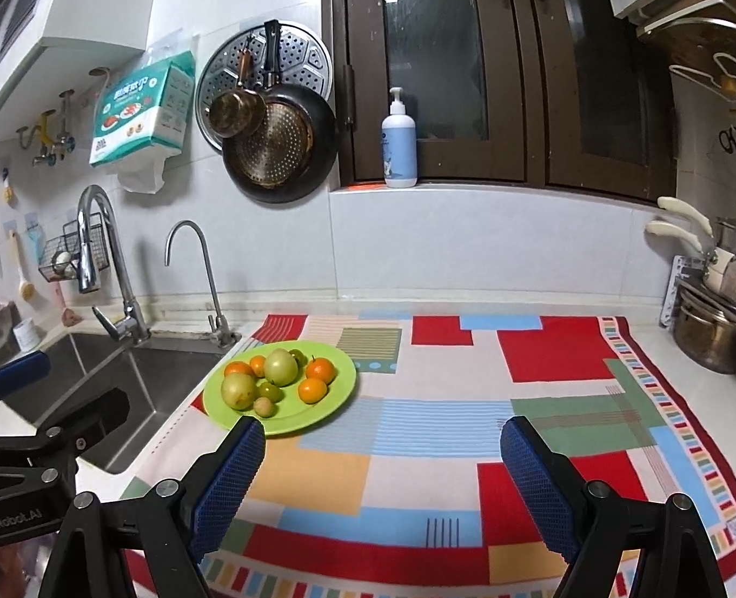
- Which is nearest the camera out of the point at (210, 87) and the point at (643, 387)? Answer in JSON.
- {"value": "point at (643, 387)"}
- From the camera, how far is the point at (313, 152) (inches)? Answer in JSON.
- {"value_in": 20.4}
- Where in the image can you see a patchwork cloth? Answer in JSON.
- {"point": [431, 470]}
